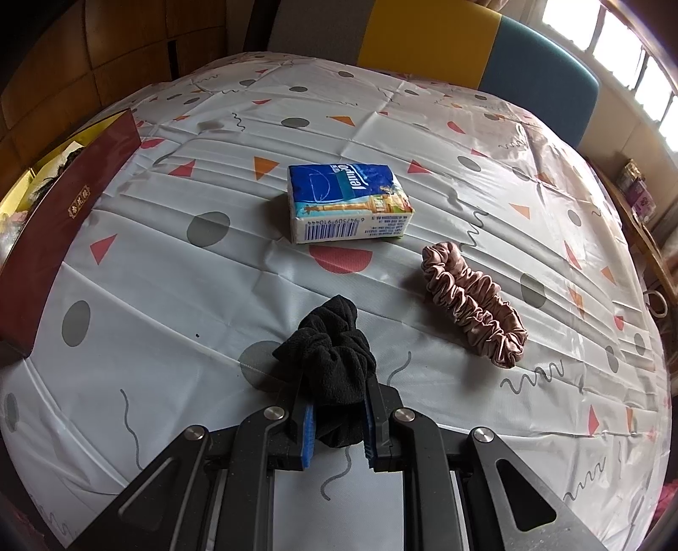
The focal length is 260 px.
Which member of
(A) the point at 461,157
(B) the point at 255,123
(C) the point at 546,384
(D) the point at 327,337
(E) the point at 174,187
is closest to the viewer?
(D) the point at 327,337

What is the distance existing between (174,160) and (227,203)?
9.9 cm

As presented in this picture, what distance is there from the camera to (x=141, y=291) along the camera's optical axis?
122 mm

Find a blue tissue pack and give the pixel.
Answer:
(349, 201)

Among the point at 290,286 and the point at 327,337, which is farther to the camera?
the point at 290,286

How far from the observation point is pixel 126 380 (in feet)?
0.319

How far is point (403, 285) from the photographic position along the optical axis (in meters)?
0.150

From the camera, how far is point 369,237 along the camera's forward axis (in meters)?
0.159

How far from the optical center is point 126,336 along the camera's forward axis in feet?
0.354

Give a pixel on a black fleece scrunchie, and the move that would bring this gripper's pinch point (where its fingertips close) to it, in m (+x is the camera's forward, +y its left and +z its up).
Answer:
(334, 360), offset (-0.037, 0.002, 0.013)

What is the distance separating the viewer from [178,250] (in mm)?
140

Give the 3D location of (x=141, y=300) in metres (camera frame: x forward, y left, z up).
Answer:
(0.120, 0.113, -0.003)

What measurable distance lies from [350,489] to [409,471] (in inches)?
2.26

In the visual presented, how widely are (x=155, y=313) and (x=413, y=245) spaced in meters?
0.164

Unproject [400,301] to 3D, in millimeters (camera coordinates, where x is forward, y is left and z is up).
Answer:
(144, -36, -3)

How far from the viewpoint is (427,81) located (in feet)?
1.593

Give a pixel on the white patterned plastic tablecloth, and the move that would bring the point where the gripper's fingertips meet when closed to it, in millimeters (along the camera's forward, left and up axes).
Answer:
(212,275), offset (6, 71, 48)

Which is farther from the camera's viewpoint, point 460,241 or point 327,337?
point 460,241

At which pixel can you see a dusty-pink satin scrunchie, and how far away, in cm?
(474,303), 12.9 cm

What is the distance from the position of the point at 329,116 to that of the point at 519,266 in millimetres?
254

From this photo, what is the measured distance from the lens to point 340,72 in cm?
36.1
